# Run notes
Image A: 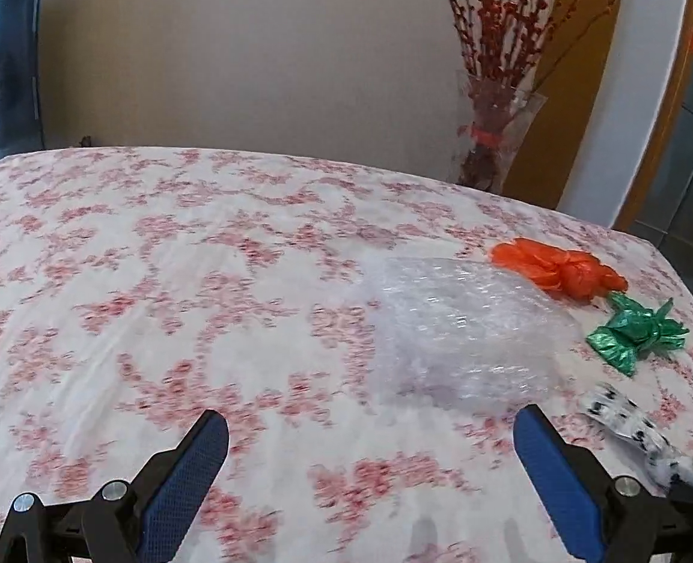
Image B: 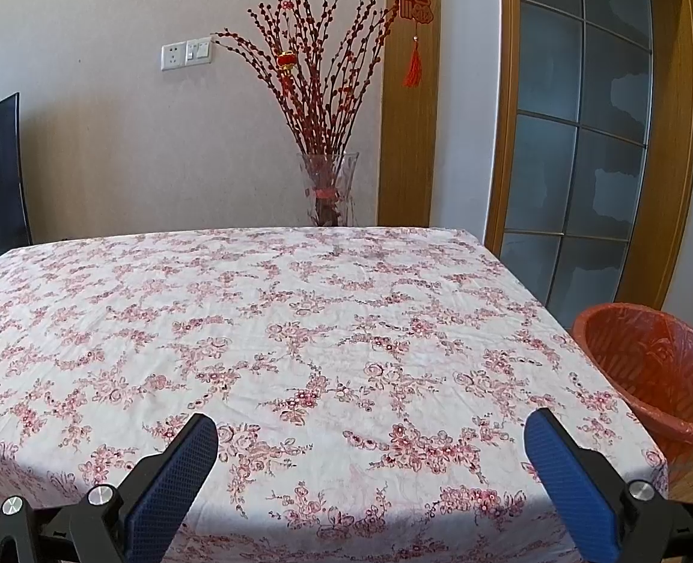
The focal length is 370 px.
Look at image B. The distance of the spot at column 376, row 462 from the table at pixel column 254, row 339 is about 18.3cm.
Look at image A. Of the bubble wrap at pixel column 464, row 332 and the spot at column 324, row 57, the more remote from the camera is the spot at column 324, row 57.
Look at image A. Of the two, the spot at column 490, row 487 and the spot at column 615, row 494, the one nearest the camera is the spot at column 615, row 494.
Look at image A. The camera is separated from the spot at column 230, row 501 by 12.9cm.
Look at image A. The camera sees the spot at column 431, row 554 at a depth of 11.8cm.
